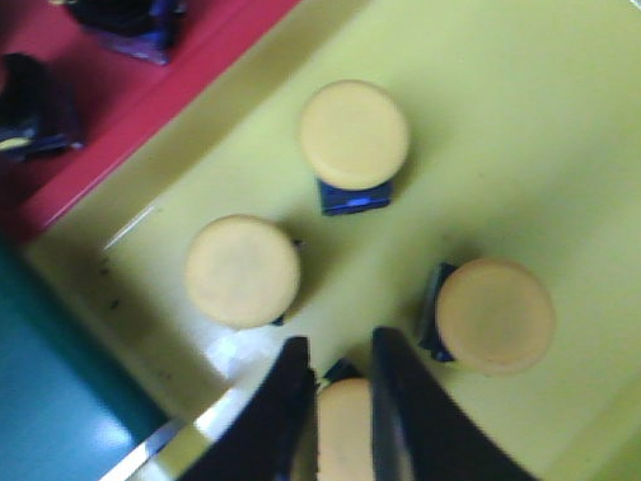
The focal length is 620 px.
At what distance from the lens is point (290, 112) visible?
289 millimetres

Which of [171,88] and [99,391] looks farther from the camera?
[171,88]

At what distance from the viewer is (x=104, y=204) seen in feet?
0.869

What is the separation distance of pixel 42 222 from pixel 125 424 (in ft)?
0.299

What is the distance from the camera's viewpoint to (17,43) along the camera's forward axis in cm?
29.4

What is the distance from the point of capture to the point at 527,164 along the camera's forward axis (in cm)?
28.3

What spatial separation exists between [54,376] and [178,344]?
0.236 ft

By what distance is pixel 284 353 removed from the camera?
0.343 ft

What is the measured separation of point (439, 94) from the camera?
0.943ft

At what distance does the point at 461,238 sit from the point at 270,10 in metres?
0.129

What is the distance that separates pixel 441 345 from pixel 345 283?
6.8 cm

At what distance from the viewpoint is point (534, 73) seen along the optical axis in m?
0.287

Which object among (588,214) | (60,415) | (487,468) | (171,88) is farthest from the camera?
(588,214)

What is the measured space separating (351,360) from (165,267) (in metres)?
0.092

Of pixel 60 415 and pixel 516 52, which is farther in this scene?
pixel 516 52

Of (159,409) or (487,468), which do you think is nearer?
(487,468)

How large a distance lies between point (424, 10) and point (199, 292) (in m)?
0.176

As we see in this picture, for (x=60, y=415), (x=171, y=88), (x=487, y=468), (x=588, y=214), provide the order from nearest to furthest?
1. (x=487, y=468)
2. (x=60, y=415)
3. (x=171, y=88)
4. (x=588, y=214)

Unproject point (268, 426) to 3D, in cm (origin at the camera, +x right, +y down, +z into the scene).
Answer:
(-0.7, 2.4, 8.3)

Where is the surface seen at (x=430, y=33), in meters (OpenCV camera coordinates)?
(0.052, -0.097, 0.291)

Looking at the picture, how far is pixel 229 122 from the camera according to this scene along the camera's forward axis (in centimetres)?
28.3

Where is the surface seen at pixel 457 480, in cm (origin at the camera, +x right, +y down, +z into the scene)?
(1.5, 2.6, 7.0)

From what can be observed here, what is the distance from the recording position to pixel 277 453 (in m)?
0.077
